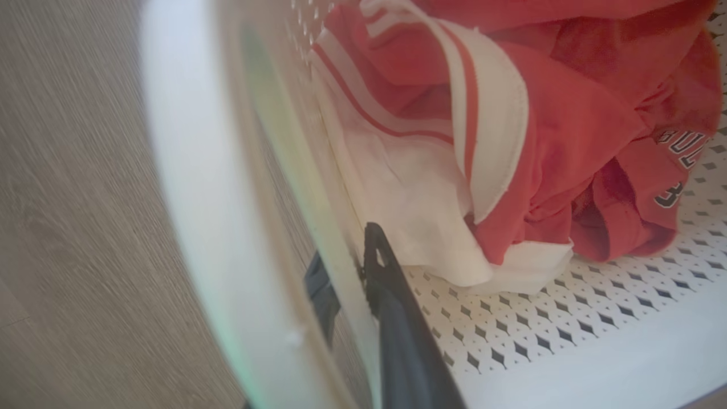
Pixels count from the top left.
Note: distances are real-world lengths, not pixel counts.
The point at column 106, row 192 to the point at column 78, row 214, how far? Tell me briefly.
Around 3.9 cm, point to point.
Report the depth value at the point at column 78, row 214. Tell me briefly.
Looks like 25.0 cm.
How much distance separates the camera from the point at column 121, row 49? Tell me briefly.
It's about 21.0 cm away.
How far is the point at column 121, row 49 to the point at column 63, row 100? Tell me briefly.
Roughly 7.1 cm in a straight line.
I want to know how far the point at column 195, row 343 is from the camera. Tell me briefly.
Depth: 30.6 cm.
